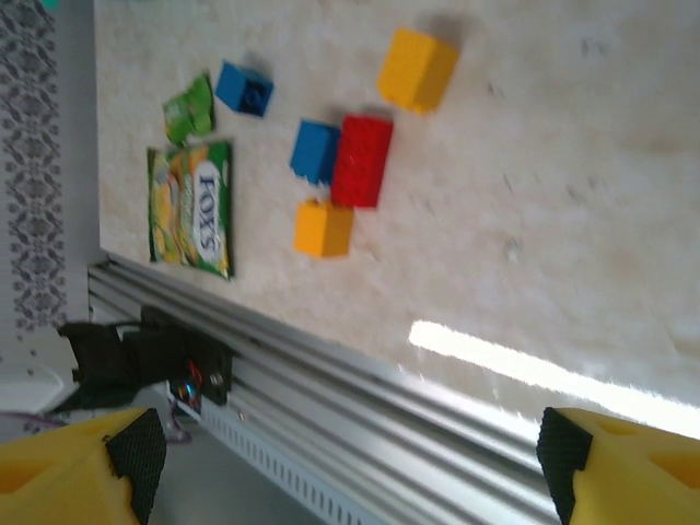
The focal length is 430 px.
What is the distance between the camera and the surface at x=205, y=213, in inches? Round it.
approximately 17 in
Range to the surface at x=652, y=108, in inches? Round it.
approximately 8 in
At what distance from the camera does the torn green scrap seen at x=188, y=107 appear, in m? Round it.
approximately 0.45 m
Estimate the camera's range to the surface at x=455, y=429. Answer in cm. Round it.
approximately 30 cm
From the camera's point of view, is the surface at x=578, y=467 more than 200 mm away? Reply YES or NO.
NO
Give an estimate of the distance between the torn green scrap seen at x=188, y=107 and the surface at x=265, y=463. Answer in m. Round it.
approximately 0.38 m
